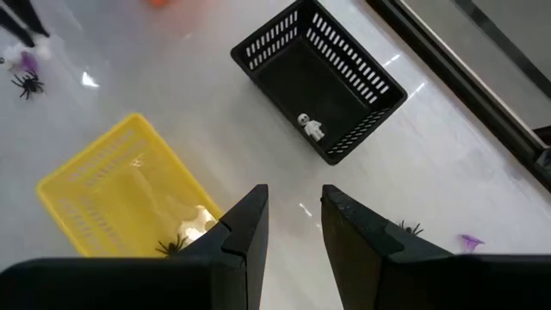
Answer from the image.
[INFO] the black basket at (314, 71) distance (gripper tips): 10.2 in
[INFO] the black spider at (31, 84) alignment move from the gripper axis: 11.3 in left, 0.7 in up
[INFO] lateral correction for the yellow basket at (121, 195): Left
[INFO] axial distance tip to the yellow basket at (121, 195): 6.6 in
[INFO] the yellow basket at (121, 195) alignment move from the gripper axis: 6.8 in left, 3.6 in down
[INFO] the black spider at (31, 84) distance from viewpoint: 12.5 in
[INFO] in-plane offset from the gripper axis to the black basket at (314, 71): 1.5 in right, 1.2 in up
